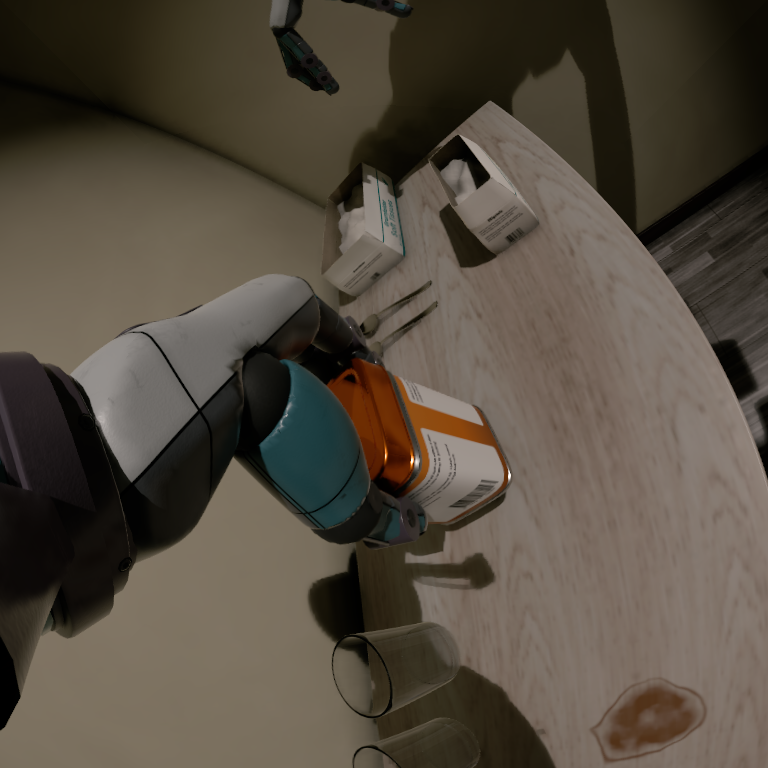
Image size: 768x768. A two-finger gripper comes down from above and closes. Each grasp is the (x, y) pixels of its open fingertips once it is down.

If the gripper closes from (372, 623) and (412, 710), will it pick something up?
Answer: Yes

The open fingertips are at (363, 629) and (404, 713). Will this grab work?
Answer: Yes

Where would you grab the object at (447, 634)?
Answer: [[369, 625], [403, 712]]

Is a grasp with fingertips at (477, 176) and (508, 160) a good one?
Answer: Yes

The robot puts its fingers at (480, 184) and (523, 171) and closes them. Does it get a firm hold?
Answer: Yes

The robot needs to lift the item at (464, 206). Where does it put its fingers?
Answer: [[484, 180], [504, 161]]

